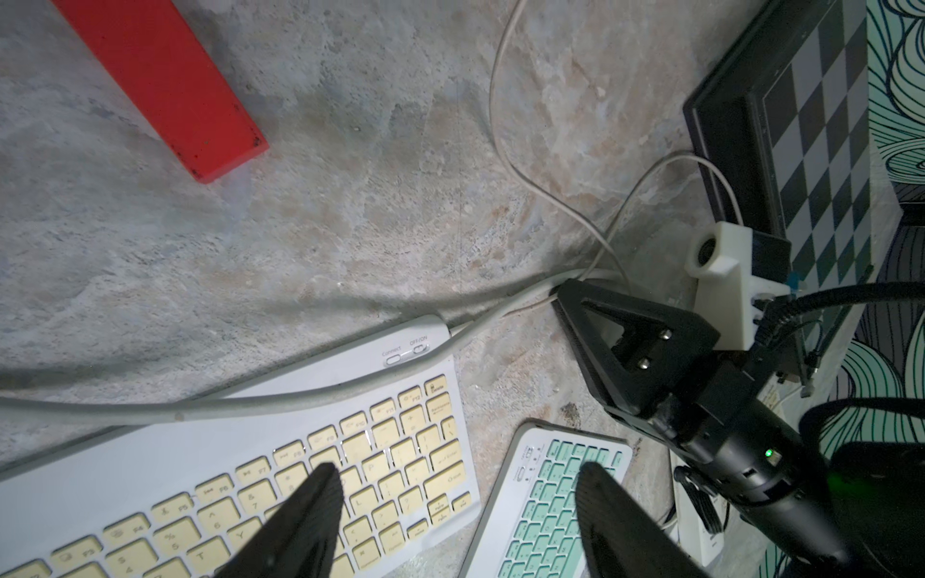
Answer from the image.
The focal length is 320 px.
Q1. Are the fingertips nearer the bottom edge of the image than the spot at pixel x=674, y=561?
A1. No.

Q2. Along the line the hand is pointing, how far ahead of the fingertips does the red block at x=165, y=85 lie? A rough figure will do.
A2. 7 cm.

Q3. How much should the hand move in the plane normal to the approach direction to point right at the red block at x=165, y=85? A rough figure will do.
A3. The gripper should go 10 cm to the left and 10 cm up.

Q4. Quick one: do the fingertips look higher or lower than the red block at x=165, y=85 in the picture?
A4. In the picture, the fingertips appear lower than the red block at x=165, y=85.

